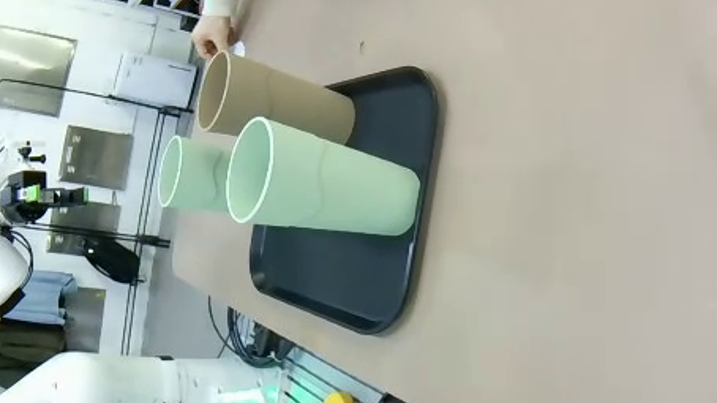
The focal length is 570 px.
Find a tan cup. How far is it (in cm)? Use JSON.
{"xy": [240, 87], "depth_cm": 53.2}
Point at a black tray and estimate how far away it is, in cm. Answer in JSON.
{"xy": [349, 277], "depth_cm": 59.7}
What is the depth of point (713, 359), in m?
0.279
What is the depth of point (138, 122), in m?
3.996
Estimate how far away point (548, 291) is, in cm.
39.0
